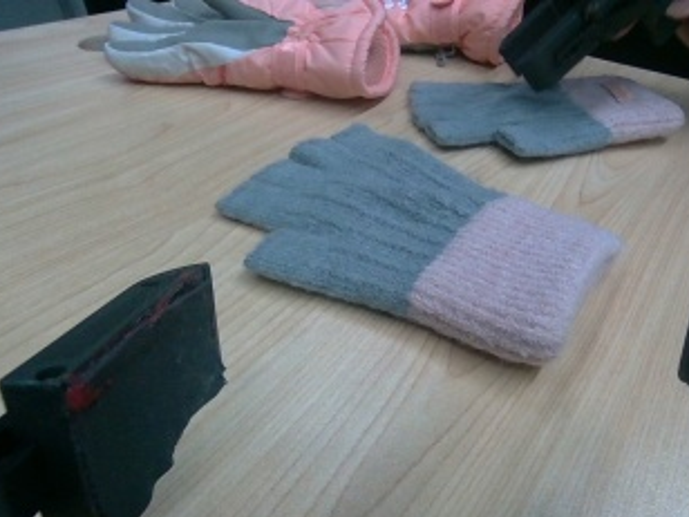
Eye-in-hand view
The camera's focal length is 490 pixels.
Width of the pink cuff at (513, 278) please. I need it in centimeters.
5.2
